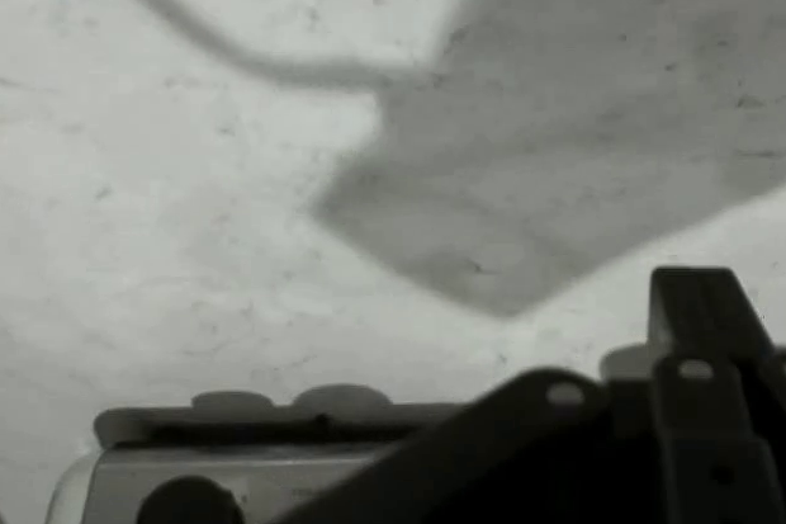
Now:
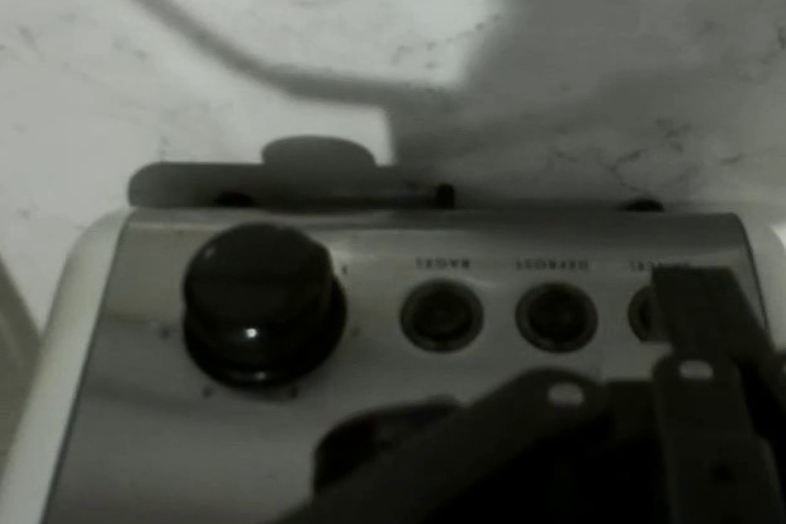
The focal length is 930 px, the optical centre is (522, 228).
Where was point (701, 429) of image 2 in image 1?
on the gripper
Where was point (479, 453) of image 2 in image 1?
on the gripper
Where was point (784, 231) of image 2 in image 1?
hidden
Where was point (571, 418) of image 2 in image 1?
on the gripper
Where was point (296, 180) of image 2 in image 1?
[185, 435]
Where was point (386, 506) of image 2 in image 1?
on the gripper
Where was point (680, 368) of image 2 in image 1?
on the gripper
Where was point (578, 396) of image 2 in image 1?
on the gripper
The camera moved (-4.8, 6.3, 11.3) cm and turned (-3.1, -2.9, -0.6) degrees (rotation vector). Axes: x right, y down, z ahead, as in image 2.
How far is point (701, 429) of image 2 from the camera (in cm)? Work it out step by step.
Match in image 1: it moves with the camera, so can't triangulate
Estimated depth: about 10.6 cm
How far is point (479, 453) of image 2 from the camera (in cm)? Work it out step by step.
Match in image 1: it moves with the camera, so can't triangulate
Estimated depth: about 10.7 cm
